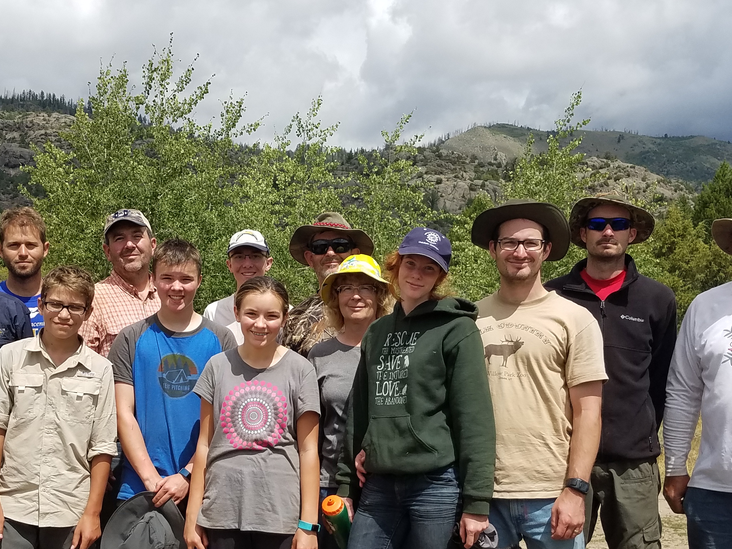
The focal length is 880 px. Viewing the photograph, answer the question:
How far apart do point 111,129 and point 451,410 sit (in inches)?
700

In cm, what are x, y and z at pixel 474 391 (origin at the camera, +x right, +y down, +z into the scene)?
(48, 52, 389)

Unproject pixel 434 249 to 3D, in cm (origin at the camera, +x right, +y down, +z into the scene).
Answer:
(31, -11, 407)

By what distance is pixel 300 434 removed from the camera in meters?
4.17

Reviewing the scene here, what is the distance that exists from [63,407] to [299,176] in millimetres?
18299

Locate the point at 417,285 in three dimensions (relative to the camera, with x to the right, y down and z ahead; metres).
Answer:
(0.24, 0.05, 4.08)

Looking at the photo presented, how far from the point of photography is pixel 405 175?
2430 centimetres

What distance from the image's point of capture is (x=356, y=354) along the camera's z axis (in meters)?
4.45

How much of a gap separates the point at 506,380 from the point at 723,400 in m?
1.14

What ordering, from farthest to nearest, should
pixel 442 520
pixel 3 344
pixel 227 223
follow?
pixel 227 223 > pixel 3 344 > pixel 442 520

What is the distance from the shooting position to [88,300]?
4443mm

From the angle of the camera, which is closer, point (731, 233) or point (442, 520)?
point (442, 520)

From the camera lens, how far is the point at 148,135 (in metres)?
20.8

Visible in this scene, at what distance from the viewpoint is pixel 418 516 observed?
3897 mm

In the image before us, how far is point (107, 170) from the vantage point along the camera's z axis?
20252 mm

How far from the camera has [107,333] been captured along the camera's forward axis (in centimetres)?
503

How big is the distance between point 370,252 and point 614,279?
53.5 inches

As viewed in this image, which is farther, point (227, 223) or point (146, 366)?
point (227, 223)

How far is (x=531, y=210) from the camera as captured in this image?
4166mm

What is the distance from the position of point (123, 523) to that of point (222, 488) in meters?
0.60

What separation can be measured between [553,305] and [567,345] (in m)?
0.20

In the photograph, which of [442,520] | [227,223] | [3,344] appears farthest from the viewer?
[227,223]
